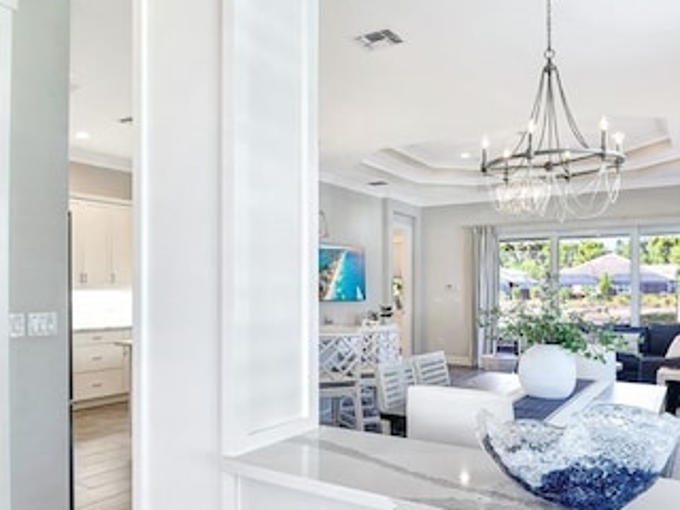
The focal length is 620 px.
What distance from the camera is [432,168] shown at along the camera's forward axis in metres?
8.75

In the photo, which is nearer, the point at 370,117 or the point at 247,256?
the point at 247,256

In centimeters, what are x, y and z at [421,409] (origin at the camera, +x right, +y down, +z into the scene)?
(28, 55, 225)

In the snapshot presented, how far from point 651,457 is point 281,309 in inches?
33.5

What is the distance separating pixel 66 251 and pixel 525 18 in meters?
2.76

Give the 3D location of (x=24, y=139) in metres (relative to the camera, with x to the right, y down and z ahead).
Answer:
(-1.43, -0.52, 2.70)

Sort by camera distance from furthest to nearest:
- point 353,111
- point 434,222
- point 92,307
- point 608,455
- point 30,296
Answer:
1. point 434,222
2. point 92,307
3. point 353,111
4. point 30,296
5. point 608,455

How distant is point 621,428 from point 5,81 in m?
2.53

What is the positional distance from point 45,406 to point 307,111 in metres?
2.00

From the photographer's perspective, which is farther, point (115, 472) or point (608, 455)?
point (115, 472)

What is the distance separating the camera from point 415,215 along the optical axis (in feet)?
34.8

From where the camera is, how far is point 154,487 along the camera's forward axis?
1514mm

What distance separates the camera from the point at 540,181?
4.83m

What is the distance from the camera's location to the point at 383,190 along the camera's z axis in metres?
9.30

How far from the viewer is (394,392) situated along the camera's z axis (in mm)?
3333

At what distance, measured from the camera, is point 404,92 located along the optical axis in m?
4.96

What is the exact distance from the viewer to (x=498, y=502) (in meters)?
1.11

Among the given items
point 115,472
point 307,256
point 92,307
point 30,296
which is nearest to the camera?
point 307,256

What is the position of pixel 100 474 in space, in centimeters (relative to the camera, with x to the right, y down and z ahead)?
(-160, 147, 390)

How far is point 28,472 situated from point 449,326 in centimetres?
832

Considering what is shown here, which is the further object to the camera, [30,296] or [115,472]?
[115,472]

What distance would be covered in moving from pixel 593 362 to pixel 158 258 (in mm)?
3243

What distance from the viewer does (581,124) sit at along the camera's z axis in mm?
6278
